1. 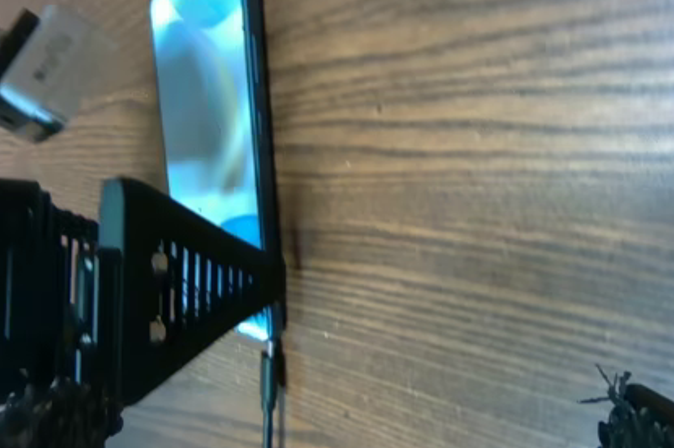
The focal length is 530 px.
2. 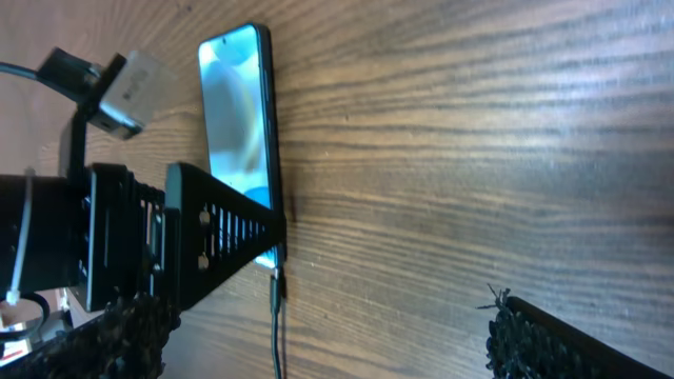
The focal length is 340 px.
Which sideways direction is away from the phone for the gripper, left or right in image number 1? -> right
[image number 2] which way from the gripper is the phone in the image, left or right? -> left
